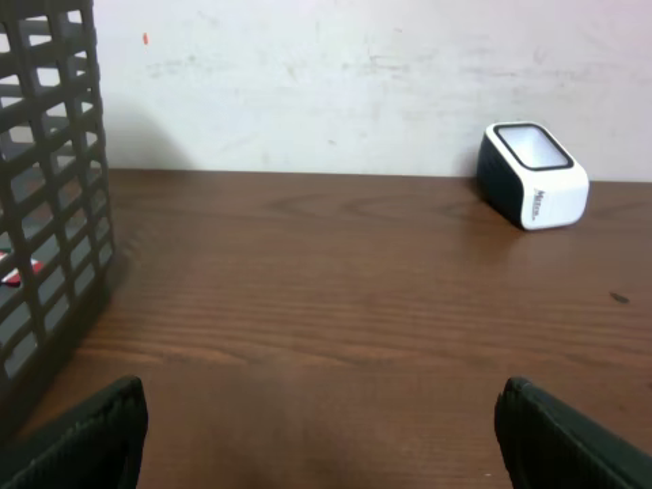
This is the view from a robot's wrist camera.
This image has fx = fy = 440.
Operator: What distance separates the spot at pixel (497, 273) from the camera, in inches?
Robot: 16.7
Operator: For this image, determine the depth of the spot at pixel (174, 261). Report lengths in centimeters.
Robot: 42.3
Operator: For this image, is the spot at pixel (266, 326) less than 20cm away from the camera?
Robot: No
